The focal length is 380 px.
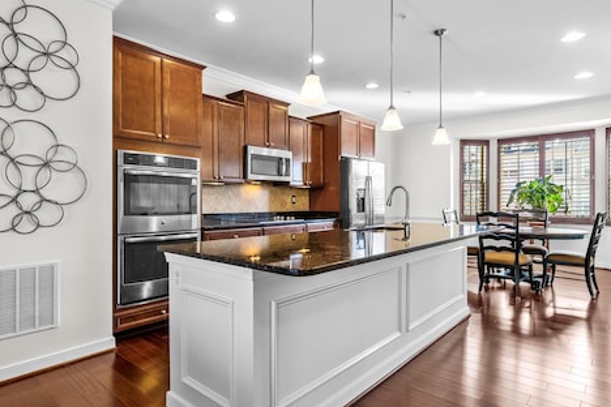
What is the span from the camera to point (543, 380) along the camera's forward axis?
2.35 m

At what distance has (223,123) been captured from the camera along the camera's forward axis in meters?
4.27

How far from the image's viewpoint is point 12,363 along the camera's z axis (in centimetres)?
240

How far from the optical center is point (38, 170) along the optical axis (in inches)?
99.0

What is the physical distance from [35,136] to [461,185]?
6.74 m

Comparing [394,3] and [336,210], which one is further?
[336,210]

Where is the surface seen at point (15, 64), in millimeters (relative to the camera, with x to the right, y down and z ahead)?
(-1821, -871, 2422)

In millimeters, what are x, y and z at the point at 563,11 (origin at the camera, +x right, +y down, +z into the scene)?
(2065, -1539, 3059)

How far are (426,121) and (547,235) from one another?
3764 mm

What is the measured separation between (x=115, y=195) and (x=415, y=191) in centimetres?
585

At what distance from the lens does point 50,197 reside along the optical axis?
2.57 metres

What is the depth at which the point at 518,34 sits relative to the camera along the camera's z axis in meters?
3.52

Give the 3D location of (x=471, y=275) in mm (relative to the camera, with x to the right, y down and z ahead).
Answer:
(2472, 1077, 5644)

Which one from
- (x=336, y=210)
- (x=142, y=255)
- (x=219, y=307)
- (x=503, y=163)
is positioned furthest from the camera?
(x=503, y=163)

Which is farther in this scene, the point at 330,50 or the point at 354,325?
the point at 330,50

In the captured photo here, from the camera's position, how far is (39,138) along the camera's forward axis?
99.3 inches

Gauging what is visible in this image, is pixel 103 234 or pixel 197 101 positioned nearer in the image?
pixel 103 234

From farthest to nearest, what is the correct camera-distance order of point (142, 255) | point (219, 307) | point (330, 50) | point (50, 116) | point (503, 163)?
point (503, 163) > point (330, 50) > point (142, 255) > point (50, 116) > point (219, 307)

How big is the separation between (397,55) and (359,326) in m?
2.99

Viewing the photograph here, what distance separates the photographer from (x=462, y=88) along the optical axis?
5.18 metres

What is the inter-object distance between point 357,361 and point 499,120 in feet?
19.5

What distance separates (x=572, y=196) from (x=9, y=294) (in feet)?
24.8

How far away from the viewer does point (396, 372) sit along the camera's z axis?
2472 mm
